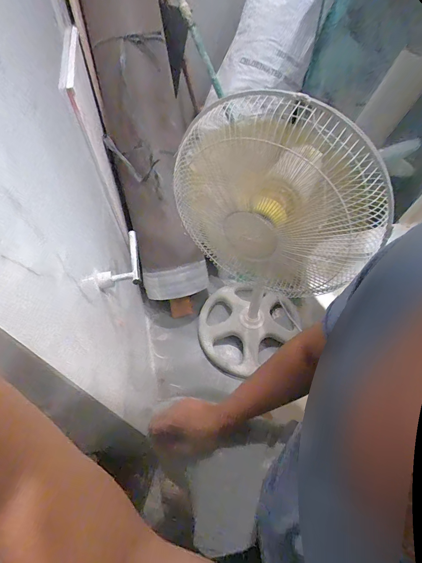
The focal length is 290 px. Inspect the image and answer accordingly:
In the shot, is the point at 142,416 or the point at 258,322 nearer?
the point at 142,416

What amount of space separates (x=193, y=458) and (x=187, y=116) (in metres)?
1.41

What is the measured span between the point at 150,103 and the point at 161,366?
0.95 m

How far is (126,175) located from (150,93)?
0.29m

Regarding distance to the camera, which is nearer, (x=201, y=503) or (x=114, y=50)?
(x=201, y=503)

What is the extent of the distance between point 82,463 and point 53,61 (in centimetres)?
83.3

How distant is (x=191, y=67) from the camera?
3.663 feet

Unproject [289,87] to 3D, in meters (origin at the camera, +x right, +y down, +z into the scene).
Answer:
(0.338, -0.836, 1.253)

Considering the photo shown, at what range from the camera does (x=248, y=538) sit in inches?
17.96

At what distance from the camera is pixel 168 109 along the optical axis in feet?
3.45

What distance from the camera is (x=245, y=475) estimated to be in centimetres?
51.8

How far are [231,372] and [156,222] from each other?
63.0cm

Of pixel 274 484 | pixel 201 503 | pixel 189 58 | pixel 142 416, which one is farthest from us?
pixel 189 58

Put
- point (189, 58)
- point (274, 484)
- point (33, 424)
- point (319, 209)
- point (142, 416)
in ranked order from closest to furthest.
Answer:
point (33, 424), point (274, 484), point (319, 209), point (142, 416), point (189, 58)

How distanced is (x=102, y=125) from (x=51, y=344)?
926 millimetres

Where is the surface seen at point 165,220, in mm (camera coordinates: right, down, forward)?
(-169, -224, 1075)

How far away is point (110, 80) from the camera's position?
0.95m

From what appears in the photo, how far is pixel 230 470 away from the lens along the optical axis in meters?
0.53

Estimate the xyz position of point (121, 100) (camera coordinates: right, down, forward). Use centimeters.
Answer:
(-29.5, -59.7, 96.2)

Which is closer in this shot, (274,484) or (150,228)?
(274,484)

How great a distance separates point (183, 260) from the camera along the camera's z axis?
3.703 feet

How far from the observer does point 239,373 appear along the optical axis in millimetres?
1092

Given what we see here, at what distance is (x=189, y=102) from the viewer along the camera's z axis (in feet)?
4.35
